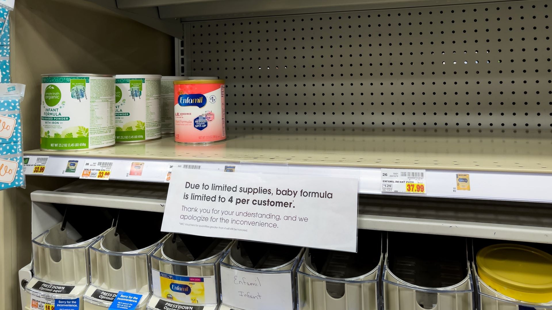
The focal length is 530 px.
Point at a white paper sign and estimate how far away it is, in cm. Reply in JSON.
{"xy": [264, 208], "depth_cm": 80.4}
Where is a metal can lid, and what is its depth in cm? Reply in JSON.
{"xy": [76, 75], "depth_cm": 91.5}
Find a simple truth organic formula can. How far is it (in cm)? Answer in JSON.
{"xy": [77, 112], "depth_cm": 92.2}
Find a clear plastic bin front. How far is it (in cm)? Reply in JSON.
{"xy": [186, 269], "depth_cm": 87.8}
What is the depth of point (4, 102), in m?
0.801
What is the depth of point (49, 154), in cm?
92.6
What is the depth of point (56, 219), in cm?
100.7
